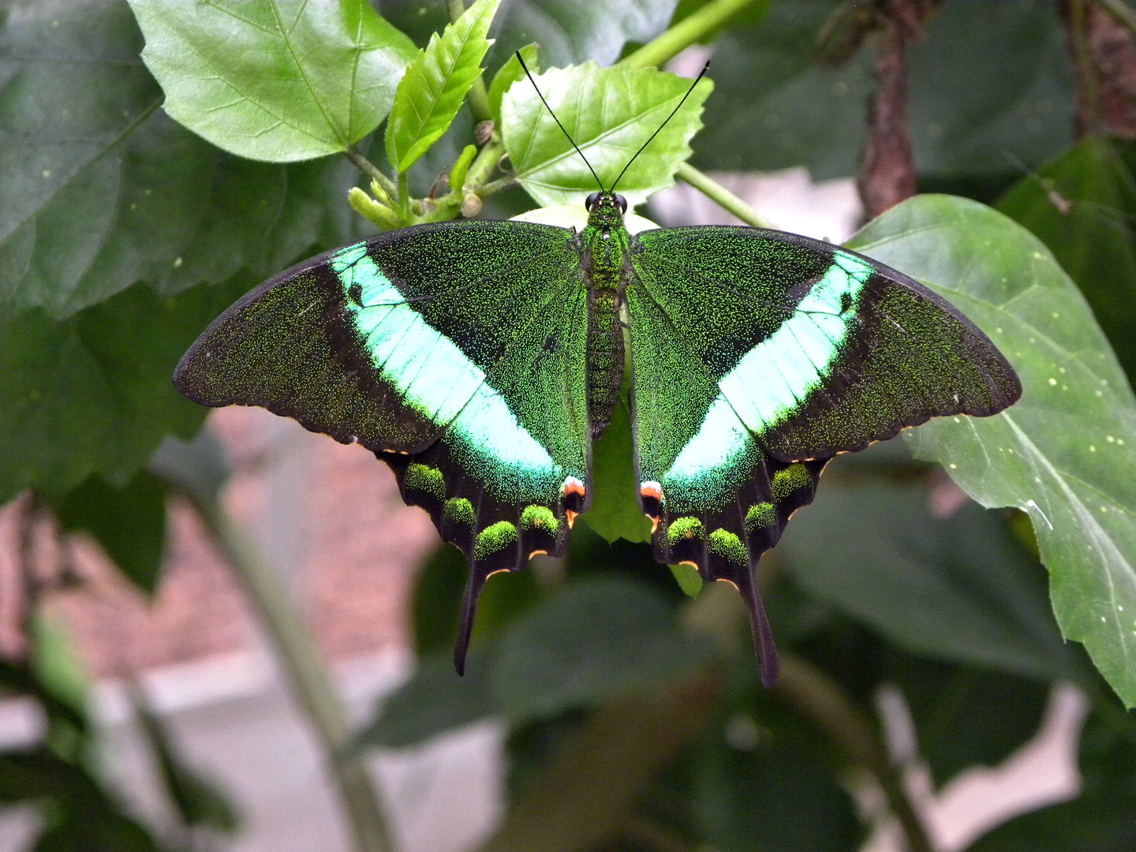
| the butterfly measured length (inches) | 3.2 |
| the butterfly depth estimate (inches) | 6.6 |
